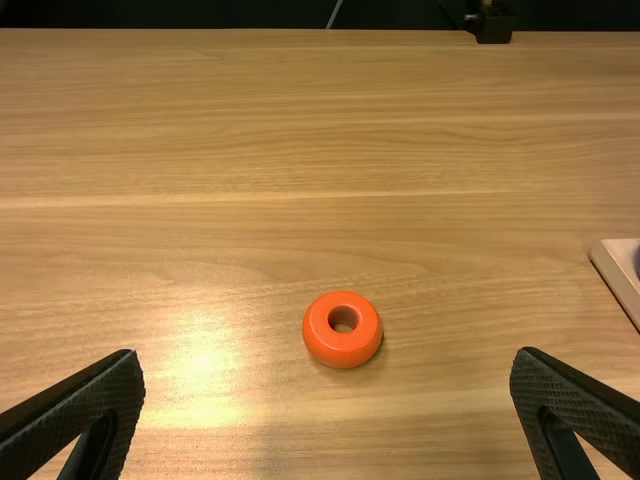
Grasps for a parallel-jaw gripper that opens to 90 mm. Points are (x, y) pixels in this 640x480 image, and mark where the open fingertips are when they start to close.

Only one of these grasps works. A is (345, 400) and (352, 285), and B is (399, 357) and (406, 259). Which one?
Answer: A

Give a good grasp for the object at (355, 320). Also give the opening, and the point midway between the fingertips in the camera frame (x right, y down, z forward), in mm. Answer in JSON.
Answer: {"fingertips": [[284, 328], [397, 344]], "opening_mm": 63, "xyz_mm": [10, 55, 217]}

